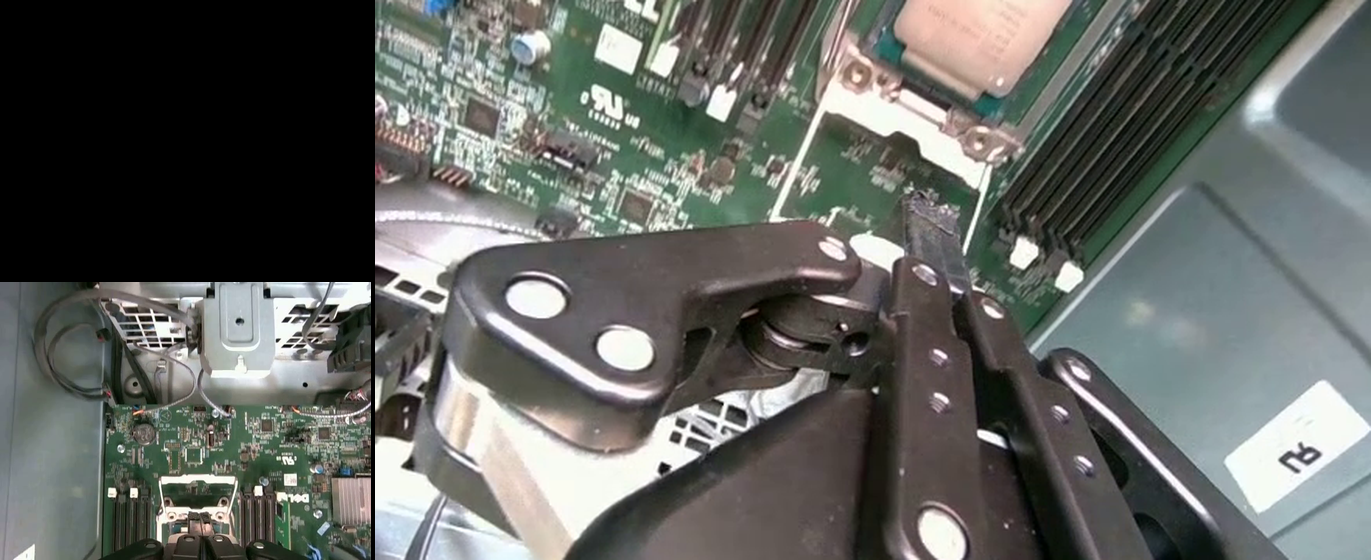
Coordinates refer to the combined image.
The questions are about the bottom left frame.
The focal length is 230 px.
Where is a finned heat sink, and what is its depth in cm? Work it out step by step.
Pixel: (350, 499)
Endpoints: (351, 478), (351, 524)
Span in pixels = 524 − 478 = 46 px
Actual span ≈ 4.4 cm
Depth = focal length × actual span ÷ span in pixels = 230 × 4.4 ÷ 46 = 22.0 cm
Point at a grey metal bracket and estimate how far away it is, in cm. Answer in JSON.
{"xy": [237, 328], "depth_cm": 15.4}
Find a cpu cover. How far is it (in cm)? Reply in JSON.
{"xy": [197, 481], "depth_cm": 22.6}
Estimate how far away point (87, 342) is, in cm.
19.4
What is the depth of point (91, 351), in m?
0.203
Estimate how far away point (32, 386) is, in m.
0.126
